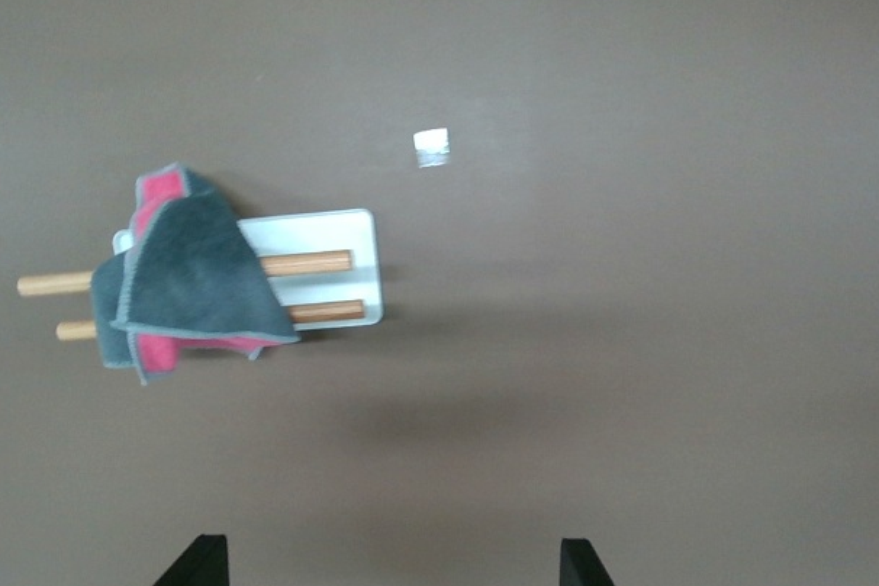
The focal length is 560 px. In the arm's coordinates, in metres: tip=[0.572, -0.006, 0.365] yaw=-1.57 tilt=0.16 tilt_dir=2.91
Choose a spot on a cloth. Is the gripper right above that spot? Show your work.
Cloth: at (190, 286)
Where the gripper would land: (436, 304)
Gap right in the picture ≈ -0.164 m
Gap up in the picture ≈ 0.041 m
Picture right, in the arm's axes = (cos(yaw), sin(yaw)) = (cos(-1.57), sin(-1.57)) = (0.001, -1.000)
Picture up, in the arm's axes = (-sin(yaw), cos(yaw)) = (1.000, 0.001)
Move = gap right * picture right + gap up * picture up = -0.164 * (0.001, -1.000) + 0.041 * (1.000, 0.001) = (0.041, 0.164) m
Goal = tip + move = (0.572, -0.006) + (0.041, 0.164) = (0.613, 0.158) m
Length of the move = sqrt(0.041^2 + 0.164^2) = 0.169 m
Lined up (within 0.02 m)? 0.169 >= 0.02, so no
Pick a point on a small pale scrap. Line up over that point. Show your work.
Small pale scrap: at (432, 147)
Where the gripper would land: (436, 304)
Gap right in the picture ≈ -0.001 m
Gap up in the picture ≈ 0.140 m
Picture right, in the arm's axes = (cos(yaw), sin(yaw)) = (cos(-1.57), sin(-1.57)) = (0.001, -1.000)
Picture up, in the arm's axes = (-sin(yaw), cos(yaw)) = (1.000, 0.001)
Move = gap right * picture right + gap up * picture up = -0.001 * (0.001, -1.000) + 0.140 * (1.000, 0.001) = (0.140, 0.001) m
Goal = tip + move = (0.572, -0.006) + (0.140, 0.001) = (0.712, -0.005) m
Length of the move = sqrt(0.140^2 + 0.001^2) = 0.140 m
Already lined up (within 0.02 m)? 0.140 >= 0.02, so no
